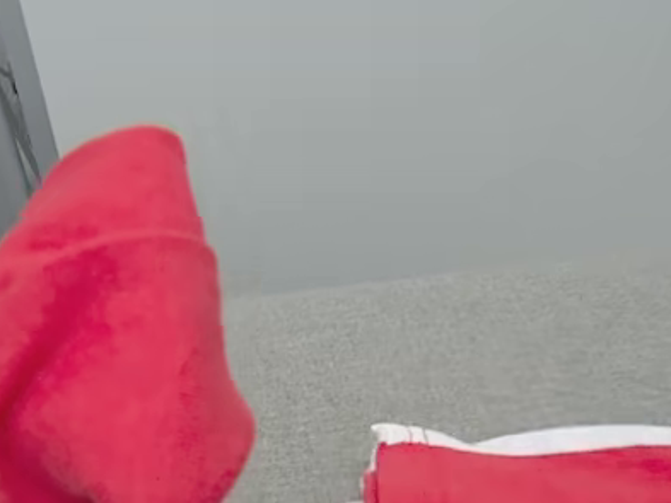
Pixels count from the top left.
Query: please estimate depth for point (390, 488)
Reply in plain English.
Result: The depth is 0.248 meters.
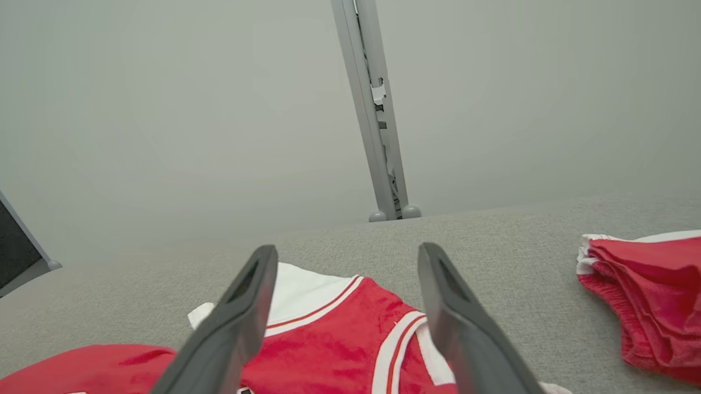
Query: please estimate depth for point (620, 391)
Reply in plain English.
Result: The depth is 0.197 meters.
